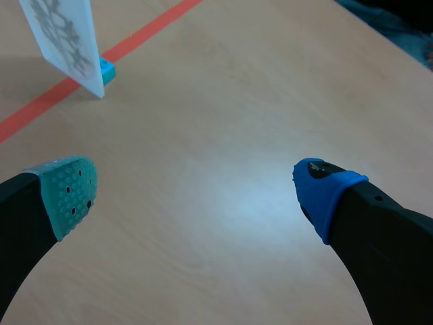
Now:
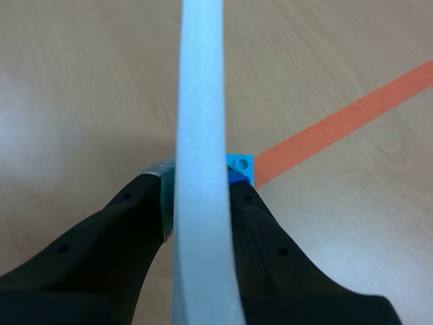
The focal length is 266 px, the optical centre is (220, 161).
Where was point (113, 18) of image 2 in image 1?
out of view
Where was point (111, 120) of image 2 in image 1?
[23, 44]
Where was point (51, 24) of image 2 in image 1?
out of view
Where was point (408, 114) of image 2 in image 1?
[199, 16]
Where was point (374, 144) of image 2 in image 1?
[182, 32]
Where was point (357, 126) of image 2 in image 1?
[172, 25]
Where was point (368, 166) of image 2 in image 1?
[181, 42]
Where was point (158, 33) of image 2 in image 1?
out of view
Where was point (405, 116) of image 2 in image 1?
[197, 16]
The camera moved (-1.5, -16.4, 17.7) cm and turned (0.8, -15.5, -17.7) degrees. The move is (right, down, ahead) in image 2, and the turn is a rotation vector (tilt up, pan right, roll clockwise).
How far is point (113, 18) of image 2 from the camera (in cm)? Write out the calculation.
In image 1: out of view, so can't triangulate
Depth by eye ≈ 23.2 cm
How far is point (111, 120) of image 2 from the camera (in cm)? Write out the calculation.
In image 1: (23, 44)
Lens distortion: too large to triangulate
Depth by eye ≈ 19.8 cm
